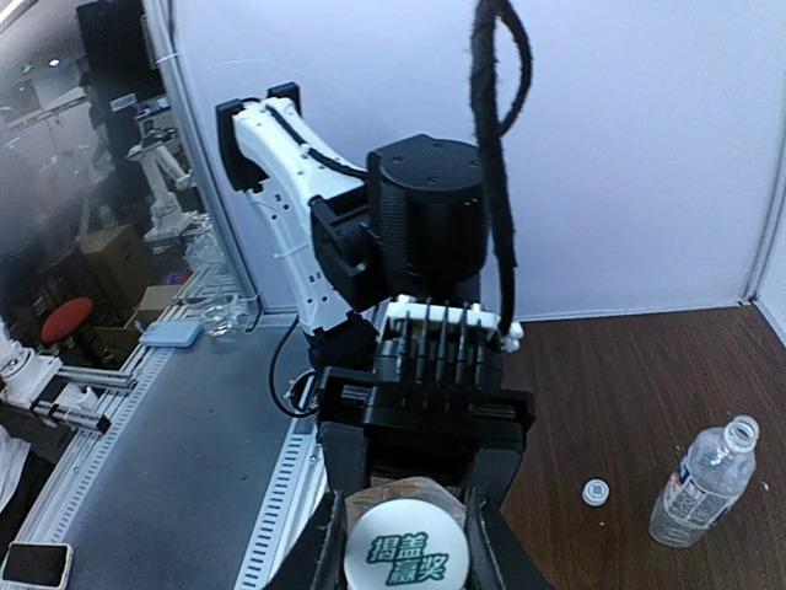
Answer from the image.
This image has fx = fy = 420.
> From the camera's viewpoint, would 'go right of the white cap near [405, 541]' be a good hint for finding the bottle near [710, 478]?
yes
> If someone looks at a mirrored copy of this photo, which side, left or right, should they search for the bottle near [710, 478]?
left
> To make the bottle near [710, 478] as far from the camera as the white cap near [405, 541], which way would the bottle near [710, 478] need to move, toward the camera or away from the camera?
toward the camera
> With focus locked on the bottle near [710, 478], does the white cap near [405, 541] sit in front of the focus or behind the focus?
in front of the focus
